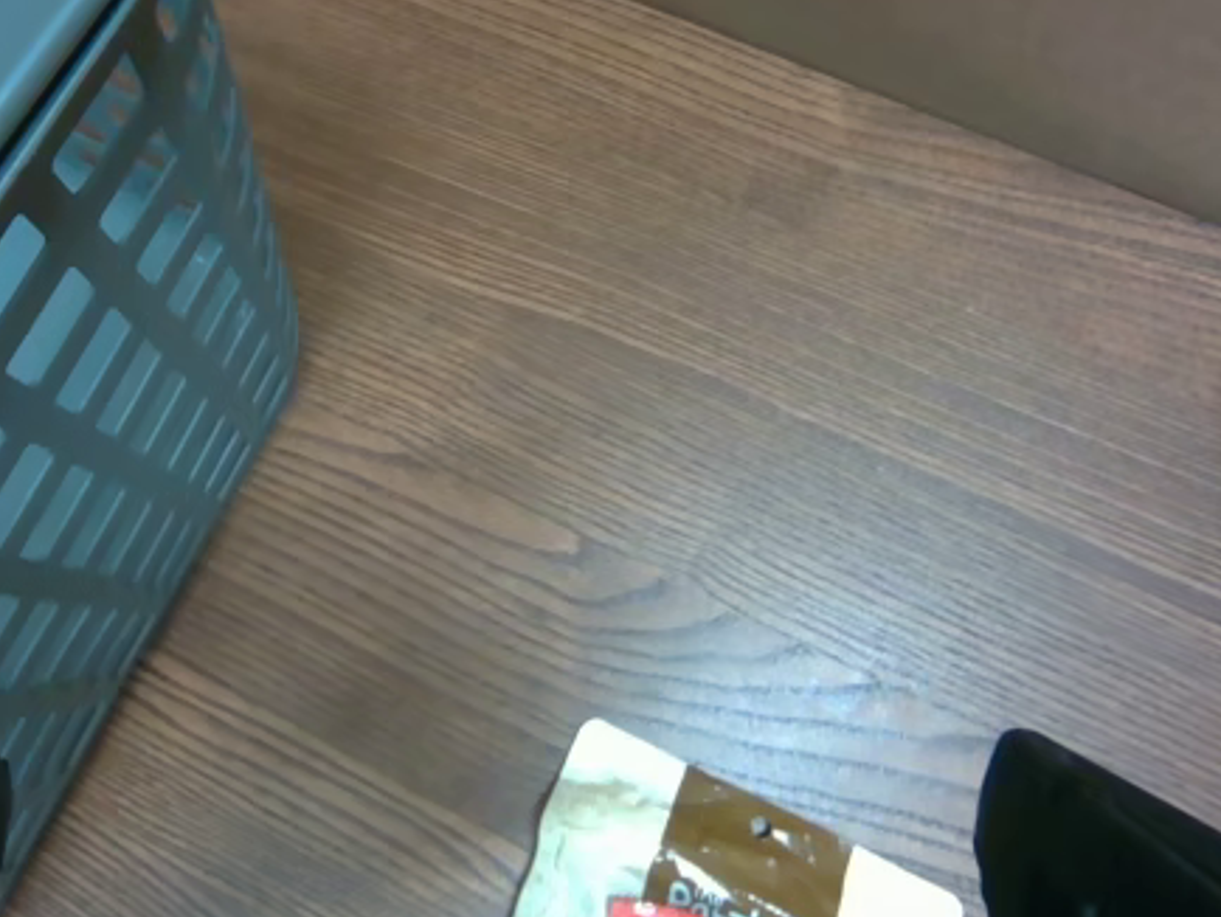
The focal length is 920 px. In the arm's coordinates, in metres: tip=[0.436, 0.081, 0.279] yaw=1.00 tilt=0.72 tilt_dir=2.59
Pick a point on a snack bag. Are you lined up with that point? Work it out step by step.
Snack bag: pixel (682, 876)
Spot straight below the gripper: (494, 730)
Offset right in the image: about 0.071 m
Offset up in the image: about -0.052 m
Image right, in the arm's axes = (cos(yaw), sin(yaw)) = (cos(1.00), sin(1.00)) = (0.540, 0.841)
Image up, in the arm's axes = (-sin(yaw), cos(yaw)) = (-0.841, 0.540)
Move = offset right * image right + offset up * image up = 0.071 * (0.540, 0.841) + (-0.052) * (-0.841, 0.540) = (0.082, 0.032) m
New position = tip + move = (0.436, 0.081) + (0.082, 0.032) = (0.518, 0.113) m
Length of the move = sqrt(0.082^2 + 0.032^2) = 0.088 m
Lined up (within 0.02 m)? 0.088 >= 0.02, so no
